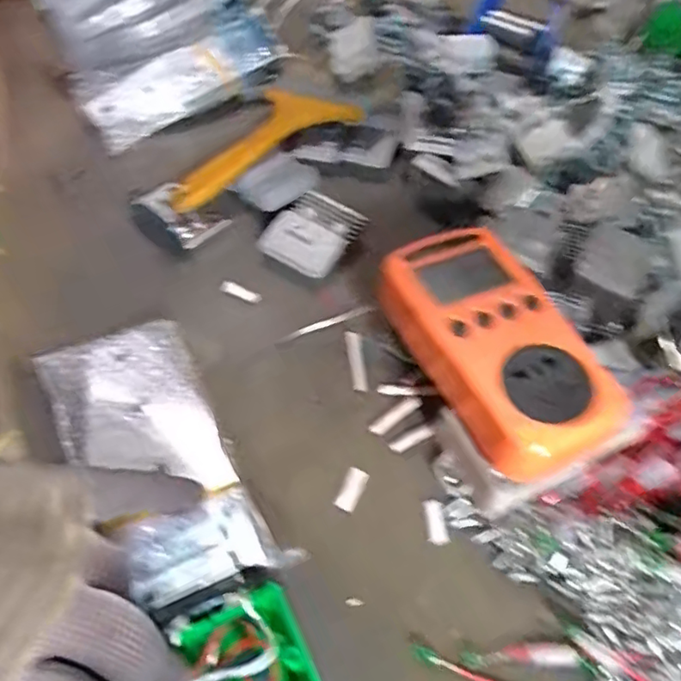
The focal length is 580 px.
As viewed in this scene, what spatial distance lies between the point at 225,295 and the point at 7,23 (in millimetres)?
409

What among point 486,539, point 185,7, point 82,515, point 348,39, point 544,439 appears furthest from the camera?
point 185,7

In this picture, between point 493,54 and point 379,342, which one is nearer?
point 379,342

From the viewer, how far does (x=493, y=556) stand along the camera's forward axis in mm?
276

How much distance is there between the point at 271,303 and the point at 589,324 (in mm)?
184

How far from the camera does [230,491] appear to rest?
26.4 cm

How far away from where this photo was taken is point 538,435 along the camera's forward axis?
0.794 ft

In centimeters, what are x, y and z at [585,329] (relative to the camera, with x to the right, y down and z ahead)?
(13.5, -0.6, 32.2)

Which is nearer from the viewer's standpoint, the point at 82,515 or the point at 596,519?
the point at 82,515

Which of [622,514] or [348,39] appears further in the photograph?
[348,39]

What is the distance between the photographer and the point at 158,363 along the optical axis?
306 millimetres

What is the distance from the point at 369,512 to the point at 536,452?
0.288ft

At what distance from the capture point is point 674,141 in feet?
1.583

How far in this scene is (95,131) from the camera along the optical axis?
41.9cm

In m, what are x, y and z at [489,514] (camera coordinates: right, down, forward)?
(0.073, 0.085, 0.285)

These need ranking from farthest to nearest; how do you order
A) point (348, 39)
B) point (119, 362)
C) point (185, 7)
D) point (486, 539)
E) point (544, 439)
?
point (185, 7)
point (348, 39)
point (119, 362)
point (486, 539)
point (544, 439)

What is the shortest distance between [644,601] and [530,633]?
0.054m

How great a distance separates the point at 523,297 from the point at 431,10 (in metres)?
0.410

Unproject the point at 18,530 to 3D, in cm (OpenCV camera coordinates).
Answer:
(-10.5, 6.2, 19.0)

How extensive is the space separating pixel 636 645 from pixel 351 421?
164 mm

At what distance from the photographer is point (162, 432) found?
0.280 meters

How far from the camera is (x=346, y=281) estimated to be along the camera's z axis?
0.364 meters

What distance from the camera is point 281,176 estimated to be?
395 millimetres
